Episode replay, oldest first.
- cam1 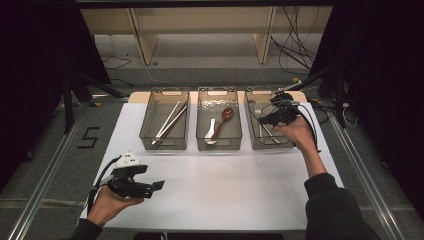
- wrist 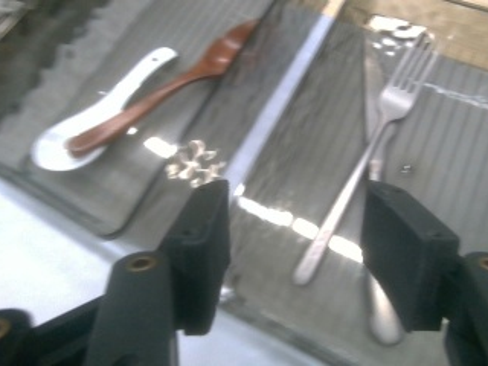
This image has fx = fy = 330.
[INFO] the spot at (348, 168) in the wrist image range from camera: 23 centimetres.
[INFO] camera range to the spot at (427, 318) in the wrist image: 7 centimetres.
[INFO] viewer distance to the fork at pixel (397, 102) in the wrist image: 24 centimetres.
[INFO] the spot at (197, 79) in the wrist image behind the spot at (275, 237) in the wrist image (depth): 3 centimetres.
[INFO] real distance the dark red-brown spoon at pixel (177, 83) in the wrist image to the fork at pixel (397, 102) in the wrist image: 17 centimetres.
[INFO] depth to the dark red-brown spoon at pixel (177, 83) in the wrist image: 25 centimetres.
